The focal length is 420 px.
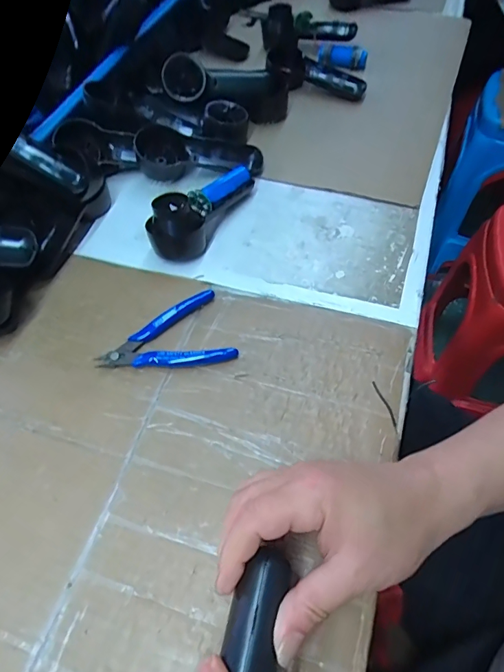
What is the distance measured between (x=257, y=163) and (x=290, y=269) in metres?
0.173

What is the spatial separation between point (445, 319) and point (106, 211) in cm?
107.7

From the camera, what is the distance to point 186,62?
1.745 feet

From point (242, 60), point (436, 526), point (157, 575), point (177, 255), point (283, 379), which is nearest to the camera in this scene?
point (436, 526)

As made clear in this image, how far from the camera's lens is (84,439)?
1.120 ft

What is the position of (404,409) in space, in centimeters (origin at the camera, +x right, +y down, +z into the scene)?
(12.6, 6.1, 34.2)

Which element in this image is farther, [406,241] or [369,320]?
[406,241]

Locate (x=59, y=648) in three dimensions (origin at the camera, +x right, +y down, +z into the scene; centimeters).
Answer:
(-12.3, 20.0, 26.5)

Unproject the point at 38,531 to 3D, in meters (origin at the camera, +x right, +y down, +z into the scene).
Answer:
(-0.156, 0.143, 0.304)

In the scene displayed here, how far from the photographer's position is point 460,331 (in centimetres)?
84.3

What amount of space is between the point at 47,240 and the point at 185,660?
16.17 inches

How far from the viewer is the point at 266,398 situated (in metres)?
0.350

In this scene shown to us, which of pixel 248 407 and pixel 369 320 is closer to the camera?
pixel 248 407

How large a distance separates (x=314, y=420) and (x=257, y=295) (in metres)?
0.141

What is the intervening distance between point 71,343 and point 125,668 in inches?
10.20

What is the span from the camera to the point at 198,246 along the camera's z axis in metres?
0.441

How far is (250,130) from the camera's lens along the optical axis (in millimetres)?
587

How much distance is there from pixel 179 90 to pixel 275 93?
0.128 meters

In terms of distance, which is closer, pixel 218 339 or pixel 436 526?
pixel 436 526

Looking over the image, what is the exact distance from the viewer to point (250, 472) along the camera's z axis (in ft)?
1.052

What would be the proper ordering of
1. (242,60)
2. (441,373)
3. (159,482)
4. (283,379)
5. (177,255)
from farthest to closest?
(441,373) → (242,60) → (177,255) → (283,379) → (159,482)

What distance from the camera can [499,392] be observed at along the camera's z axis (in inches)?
45.92

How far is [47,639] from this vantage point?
26.9cm
